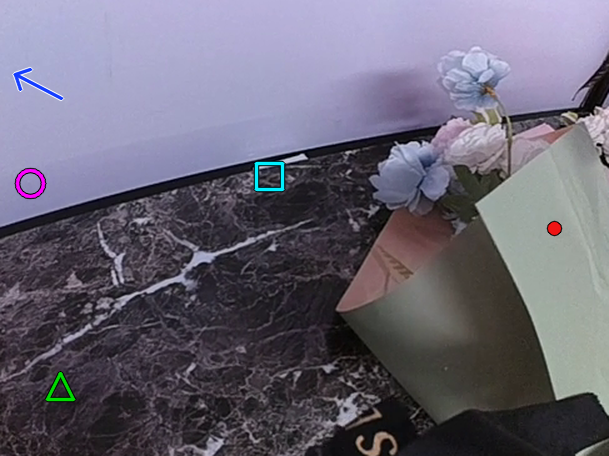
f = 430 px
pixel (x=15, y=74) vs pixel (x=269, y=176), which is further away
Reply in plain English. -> When pixel (x=15, y=74) and pixel (x=269, y=176) are compared by camera distance, the farther is pixel (x=269, y=176).
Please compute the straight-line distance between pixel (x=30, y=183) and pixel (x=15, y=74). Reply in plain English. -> The distance from pixel (x=30, y=183) to pixel (x=15, y=74) is 10.6 centimetres.
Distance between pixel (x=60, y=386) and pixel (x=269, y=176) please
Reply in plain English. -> The Euclidean distance from pixel (x=60, y=386) to pixel (x=269, y=176) measures 26.0 centimetres.
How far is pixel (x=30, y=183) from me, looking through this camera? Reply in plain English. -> The distance between the lens and pixel (x=30, y=183) is 33.4 centimetres.
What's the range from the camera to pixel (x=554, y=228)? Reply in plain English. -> The depth of pixel (x=554, y=228) is 18.3 centimetres.
